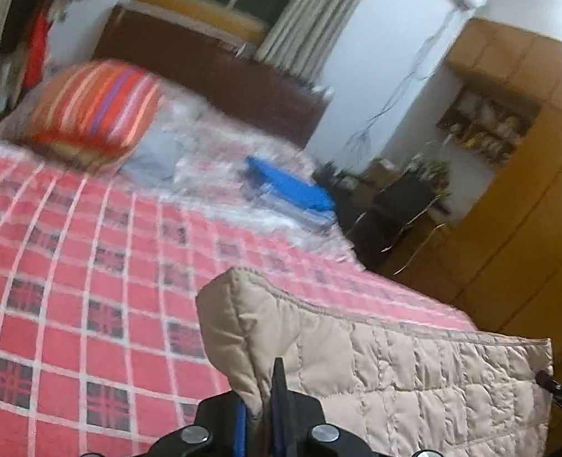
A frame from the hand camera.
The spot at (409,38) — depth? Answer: Maybe 2706 mm.
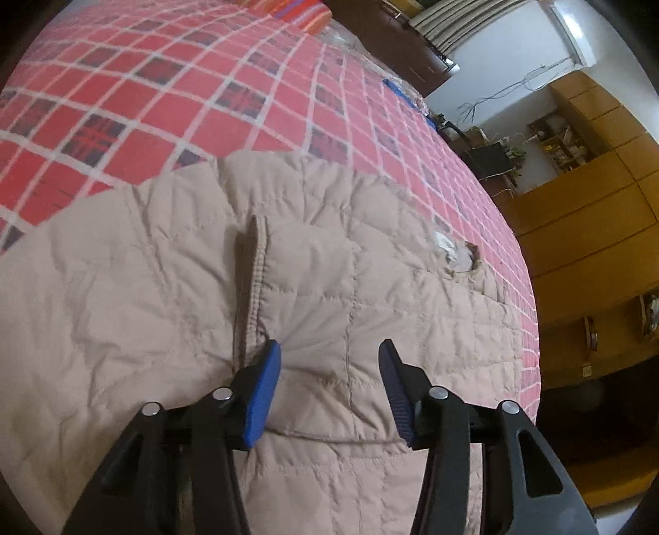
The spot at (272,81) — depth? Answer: Maybe 216 mm.
